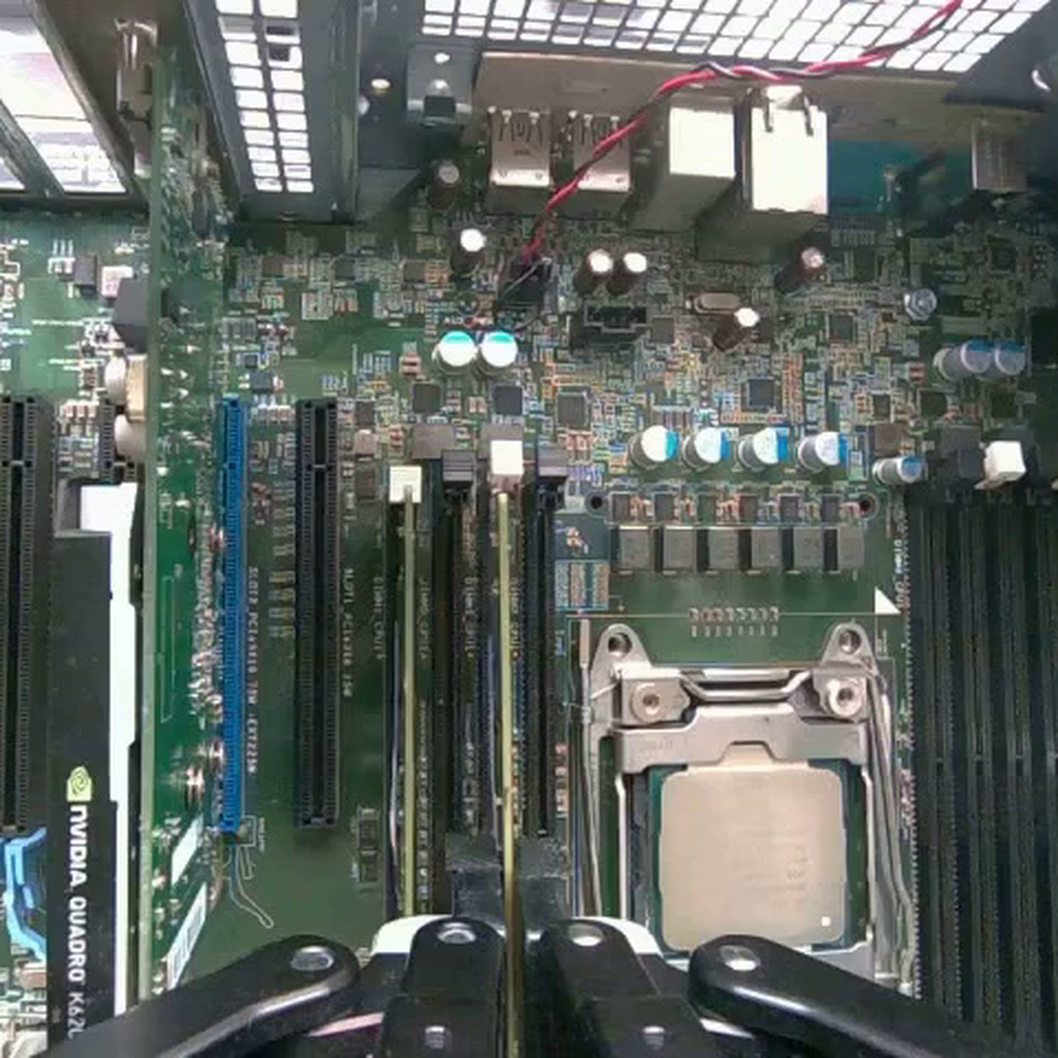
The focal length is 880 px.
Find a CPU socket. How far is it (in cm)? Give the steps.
Pixel: (757, 829)
Opposite edges: (585, 806), (900, 806)
Apparent span = 900 − 585 = 315 px
Physical span ≈ 7.4 cm
Distance from the camera = focal length × physical span / apparent span = 880 × 7.4 / 315 = 20.7 cm
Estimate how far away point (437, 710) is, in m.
0.19
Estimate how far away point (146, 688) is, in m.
0.12
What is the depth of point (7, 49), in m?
0.17
